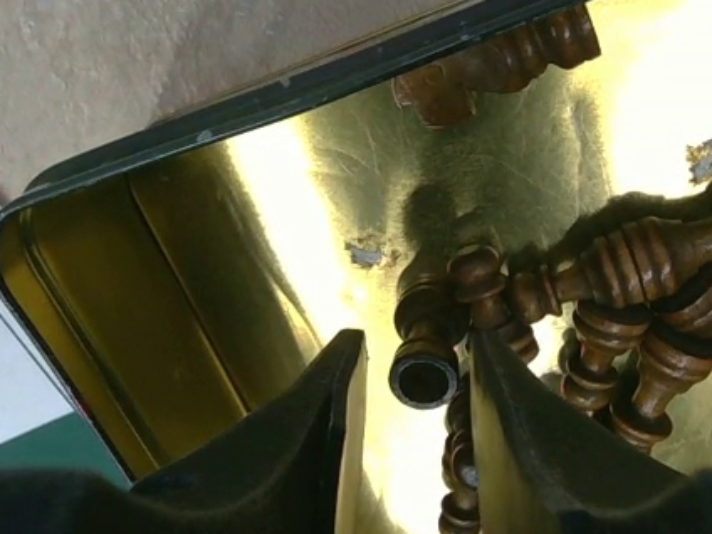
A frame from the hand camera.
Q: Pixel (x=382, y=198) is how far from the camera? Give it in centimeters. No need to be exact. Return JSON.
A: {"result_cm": 16}
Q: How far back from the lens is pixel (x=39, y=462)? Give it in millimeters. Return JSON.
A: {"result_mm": 213}
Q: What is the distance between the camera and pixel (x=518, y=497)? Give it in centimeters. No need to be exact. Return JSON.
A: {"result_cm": 7}
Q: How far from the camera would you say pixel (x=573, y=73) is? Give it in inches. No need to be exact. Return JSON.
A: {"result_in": 6}
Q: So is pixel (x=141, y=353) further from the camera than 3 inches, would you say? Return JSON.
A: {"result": true}
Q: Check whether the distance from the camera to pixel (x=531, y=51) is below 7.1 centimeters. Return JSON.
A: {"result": false}
